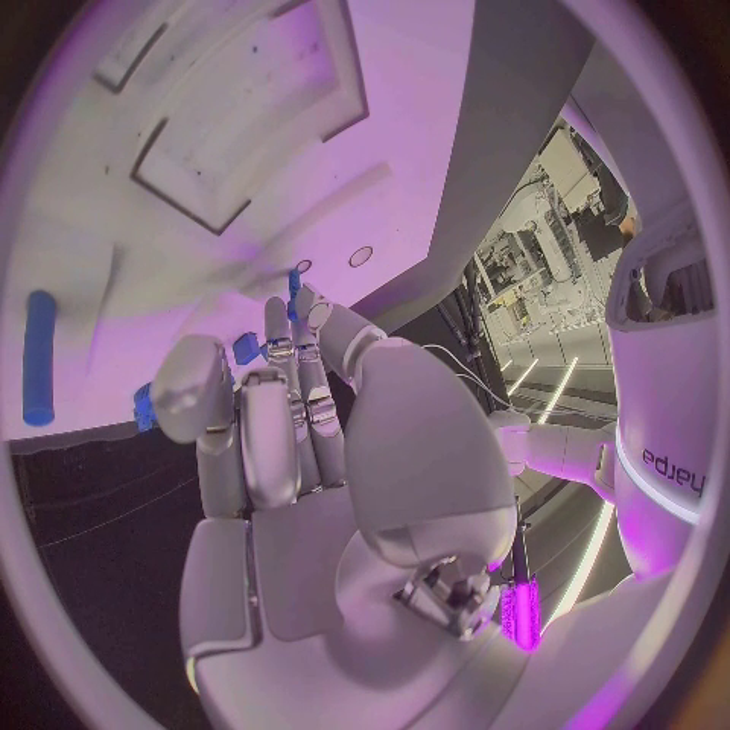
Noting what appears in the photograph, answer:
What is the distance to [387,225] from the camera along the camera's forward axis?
14.7 centimetres

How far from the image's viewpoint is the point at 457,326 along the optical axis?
2.160 ft

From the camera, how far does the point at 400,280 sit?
0.278 meters

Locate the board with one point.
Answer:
[230,137]

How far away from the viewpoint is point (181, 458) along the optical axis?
56.4 centimetres

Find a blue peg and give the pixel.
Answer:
(40, 379)

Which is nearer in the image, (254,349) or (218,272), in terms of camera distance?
(218,272)

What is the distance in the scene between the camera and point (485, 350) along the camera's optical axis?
1.243 metres

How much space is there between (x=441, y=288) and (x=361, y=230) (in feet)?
1.315

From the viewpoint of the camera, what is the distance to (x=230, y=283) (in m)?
0.110

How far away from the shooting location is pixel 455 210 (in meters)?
0.173

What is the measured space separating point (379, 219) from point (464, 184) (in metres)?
0.089

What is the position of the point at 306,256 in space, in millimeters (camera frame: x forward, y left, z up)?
(127, 34, 58)

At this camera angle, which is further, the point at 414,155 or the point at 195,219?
the point at 414,155

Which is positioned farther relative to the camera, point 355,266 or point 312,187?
point 355,266

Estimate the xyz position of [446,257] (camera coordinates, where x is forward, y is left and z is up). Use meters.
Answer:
(0.288, -0.141, 0.135)

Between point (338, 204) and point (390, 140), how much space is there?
0.041 metres

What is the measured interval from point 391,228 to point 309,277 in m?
0.075

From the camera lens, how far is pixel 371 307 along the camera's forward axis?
31.9cm
